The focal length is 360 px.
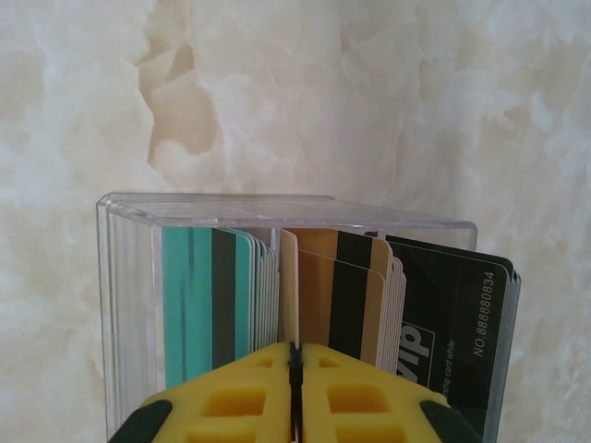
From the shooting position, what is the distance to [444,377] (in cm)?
11.7

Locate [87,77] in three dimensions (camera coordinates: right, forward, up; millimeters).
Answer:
(-72, 124, 51)

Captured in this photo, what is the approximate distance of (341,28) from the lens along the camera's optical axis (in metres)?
0.16

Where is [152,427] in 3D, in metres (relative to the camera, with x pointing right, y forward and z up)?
(-0.022, 0.056, -0.032)

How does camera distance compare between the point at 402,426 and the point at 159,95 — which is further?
the point at 159,95

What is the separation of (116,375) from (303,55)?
0.15 meters

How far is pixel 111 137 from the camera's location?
0.13m

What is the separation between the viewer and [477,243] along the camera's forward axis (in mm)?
210

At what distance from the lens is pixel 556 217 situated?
9.25 inches

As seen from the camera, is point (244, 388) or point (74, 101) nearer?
point (244, 388)

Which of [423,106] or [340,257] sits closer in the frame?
[340,257]

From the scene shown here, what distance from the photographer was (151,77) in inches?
5.17

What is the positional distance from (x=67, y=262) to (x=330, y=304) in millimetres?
96

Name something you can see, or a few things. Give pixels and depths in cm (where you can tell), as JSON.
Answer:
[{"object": "black card", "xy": [462, 313], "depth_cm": 11.2}, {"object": "clear plastic box", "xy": [277, 208]}]

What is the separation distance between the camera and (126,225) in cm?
13.0

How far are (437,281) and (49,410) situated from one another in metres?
0.15

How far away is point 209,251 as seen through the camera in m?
0.11

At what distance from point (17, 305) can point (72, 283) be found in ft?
0.06
